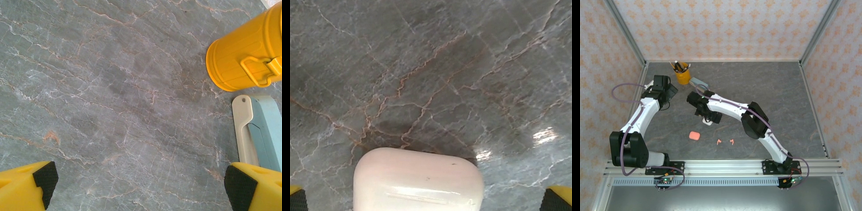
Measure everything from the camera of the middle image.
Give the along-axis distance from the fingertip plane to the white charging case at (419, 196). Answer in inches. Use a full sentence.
The forward distance from the fingertips along the tool axis to the white charging case at (419, 196) is 0.4 in.
